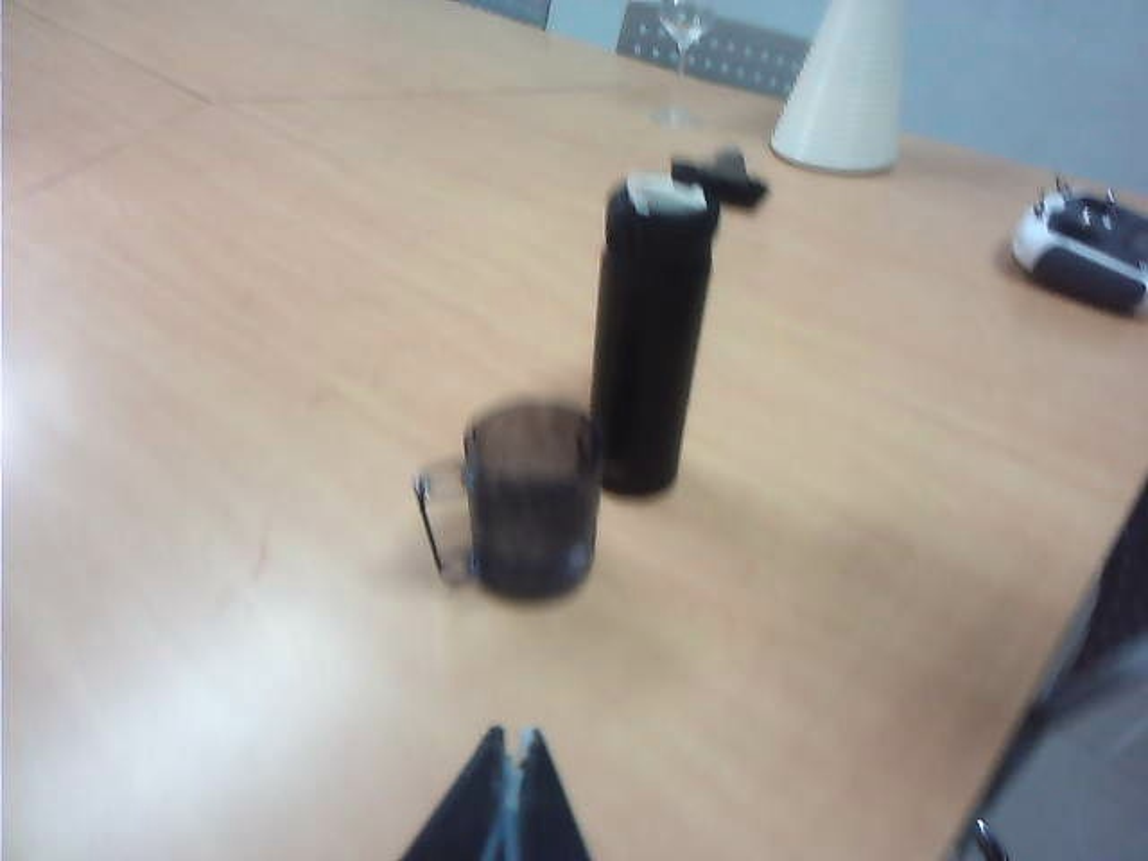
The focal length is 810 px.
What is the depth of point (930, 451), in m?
0.599
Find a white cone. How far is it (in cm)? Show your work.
Pixel: (842, 86)
Edge pixels: (794, 83), (900, 88)
Span in pixels = √((900 - 794)² + (88 - 83)²) = 106 px
Real span ≈ 12.8 cm
Distance from the camera = focal length × real span / span in pixels = 810 × 12.8 / 106 = 97.8 cm
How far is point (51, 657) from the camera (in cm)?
42.4
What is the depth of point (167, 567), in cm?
47.6
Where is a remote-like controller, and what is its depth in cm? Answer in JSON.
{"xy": [1082, 250], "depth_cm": 78.2}
